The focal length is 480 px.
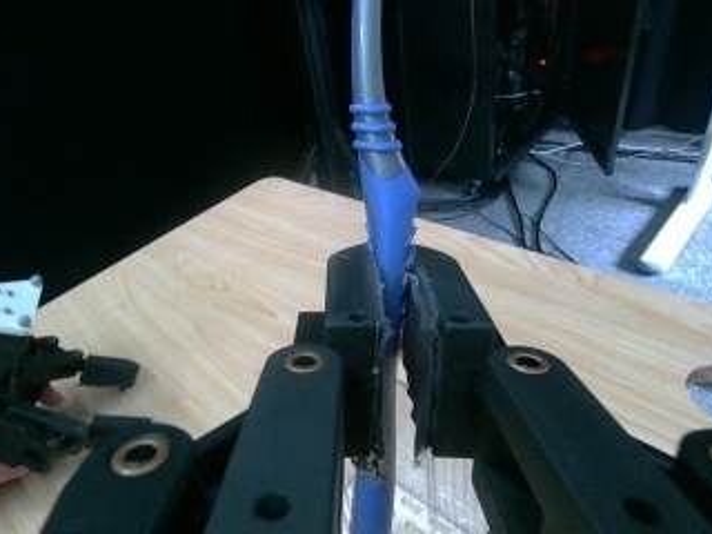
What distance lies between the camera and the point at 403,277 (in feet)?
0.33

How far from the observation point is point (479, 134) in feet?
5.22

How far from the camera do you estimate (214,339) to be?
419 mm

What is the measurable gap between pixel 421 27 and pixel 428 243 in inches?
48.19

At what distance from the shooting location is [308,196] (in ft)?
1.99

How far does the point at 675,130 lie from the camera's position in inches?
72.13

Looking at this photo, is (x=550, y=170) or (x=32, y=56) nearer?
(x=32, y=56)

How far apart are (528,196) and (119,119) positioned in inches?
50.27

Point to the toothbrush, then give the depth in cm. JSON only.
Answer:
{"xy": [381, 212], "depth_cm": 9.7}

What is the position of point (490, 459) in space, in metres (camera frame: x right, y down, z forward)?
(0.021, 0.030, 0.075)

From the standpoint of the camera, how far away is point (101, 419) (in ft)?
1.03

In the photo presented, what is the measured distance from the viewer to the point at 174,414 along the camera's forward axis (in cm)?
35.7

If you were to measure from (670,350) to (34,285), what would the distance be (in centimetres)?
43.7

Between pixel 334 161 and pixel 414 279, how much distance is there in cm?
148.3

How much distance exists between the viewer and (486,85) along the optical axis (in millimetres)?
1489

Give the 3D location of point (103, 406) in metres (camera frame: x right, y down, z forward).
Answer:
(-0.200, 0.110, 0.373)

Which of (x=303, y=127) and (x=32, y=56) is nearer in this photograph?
(x=32, y=56)

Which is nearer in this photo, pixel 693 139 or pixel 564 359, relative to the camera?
pixel 564 359
